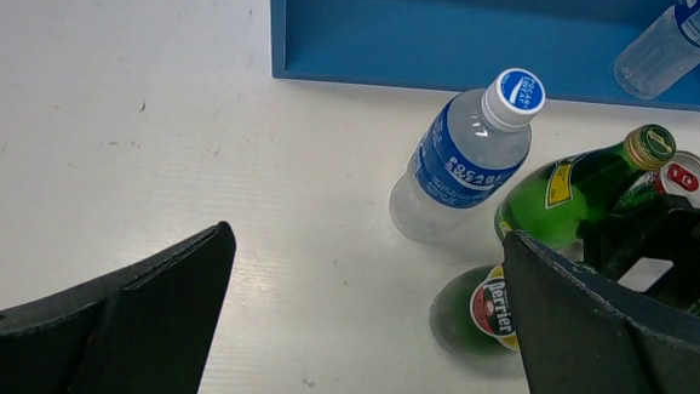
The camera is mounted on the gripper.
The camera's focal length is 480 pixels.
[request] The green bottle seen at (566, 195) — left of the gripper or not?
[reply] No.
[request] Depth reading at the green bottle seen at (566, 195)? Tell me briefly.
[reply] The camera sees the green bottle seen at (566, 195) at a depth of 14in.
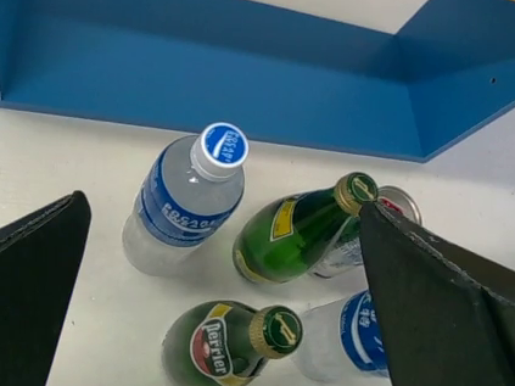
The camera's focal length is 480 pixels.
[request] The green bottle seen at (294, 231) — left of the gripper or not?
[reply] No.
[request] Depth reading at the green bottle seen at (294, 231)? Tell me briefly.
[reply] The camera sees the green bottle seen at (294, 231) at a depth of 15in.
